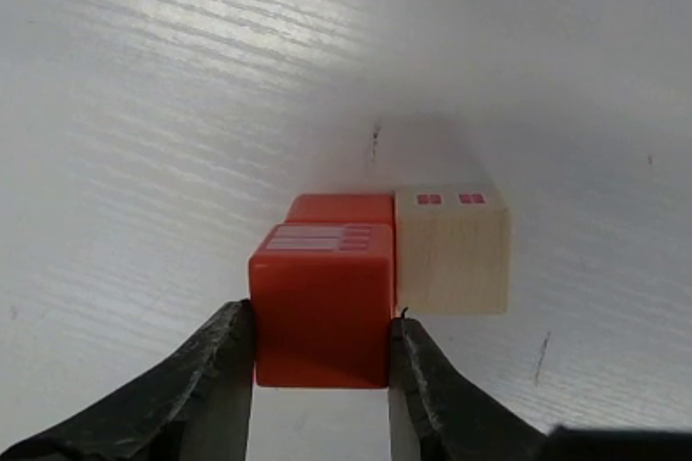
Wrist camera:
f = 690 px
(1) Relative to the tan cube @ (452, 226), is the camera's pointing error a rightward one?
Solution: no
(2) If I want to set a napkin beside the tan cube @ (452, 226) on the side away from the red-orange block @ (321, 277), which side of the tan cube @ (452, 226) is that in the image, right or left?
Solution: right
